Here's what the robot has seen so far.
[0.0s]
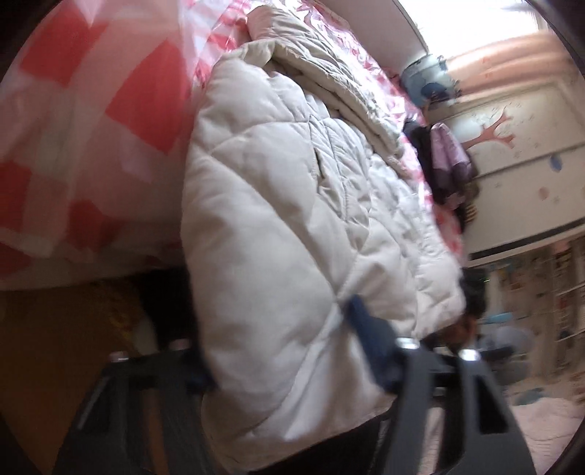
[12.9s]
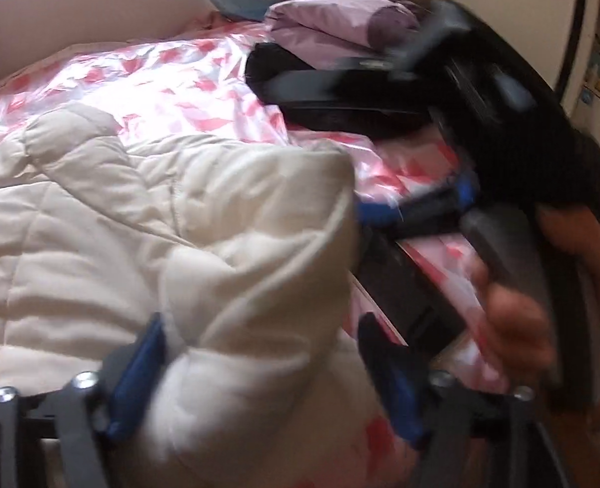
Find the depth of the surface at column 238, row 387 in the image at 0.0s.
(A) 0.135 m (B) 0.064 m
(B)
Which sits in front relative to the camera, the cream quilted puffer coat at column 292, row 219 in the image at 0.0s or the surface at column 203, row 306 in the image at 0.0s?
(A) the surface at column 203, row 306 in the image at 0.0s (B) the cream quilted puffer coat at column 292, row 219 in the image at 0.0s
(A)
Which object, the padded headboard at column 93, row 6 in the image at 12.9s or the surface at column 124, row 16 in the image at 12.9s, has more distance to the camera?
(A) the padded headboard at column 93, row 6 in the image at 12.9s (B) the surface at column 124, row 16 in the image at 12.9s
(B)
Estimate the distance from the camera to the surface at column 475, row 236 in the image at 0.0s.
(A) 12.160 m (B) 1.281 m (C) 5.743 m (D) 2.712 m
(B)
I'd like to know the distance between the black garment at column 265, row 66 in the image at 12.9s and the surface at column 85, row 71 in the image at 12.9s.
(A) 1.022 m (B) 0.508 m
(B)
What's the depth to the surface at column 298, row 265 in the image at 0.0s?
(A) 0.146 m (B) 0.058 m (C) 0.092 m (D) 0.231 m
(C)
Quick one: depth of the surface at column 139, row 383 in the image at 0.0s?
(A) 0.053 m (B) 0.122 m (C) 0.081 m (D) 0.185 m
(A)
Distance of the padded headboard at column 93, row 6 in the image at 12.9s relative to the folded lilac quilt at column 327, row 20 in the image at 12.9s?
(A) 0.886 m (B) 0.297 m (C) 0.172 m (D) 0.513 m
(A)
